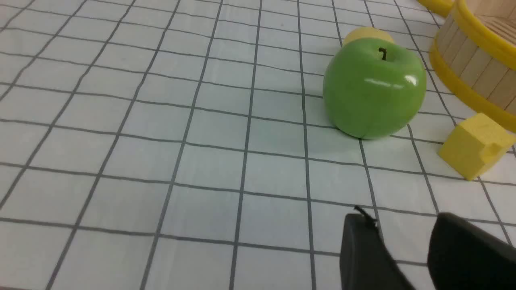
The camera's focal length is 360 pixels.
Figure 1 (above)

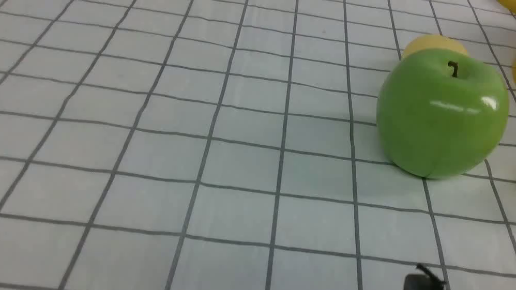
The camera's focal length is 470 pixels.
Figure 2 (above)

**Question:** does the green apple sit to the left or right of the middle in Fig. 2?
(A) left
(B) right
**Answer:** (B) right

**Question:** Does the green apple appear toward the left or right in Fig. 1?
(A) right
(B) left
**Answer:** (A) right

